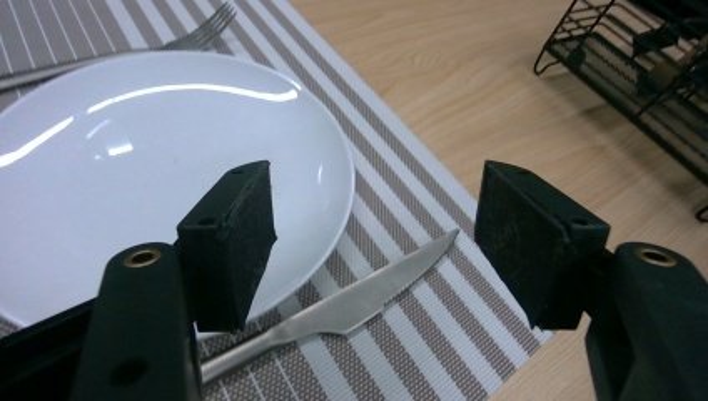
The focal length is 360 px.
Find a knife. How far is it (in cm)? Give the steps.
Position in the image: (344, 309)
Edges: (326, 297), (345, 333)
Apparent size = sqrt((345 - 326)^2 + (333 - 297)^2) = 41 px
Physical size ≈ 2.0 cm
Distance from the camera = focal length * physical size / apparent size = 360 * 2.0 / 41 = 17.6 cm
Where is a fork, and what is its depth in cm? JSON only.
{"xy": [197, 40], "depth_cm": 28.9}
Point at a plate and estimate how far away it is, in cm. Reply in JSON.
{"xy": [126, 136], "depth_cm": 22.4}
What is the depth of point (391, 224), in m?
0.227
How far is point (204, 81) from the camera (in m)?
0.257
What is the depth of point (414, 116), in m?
0.290
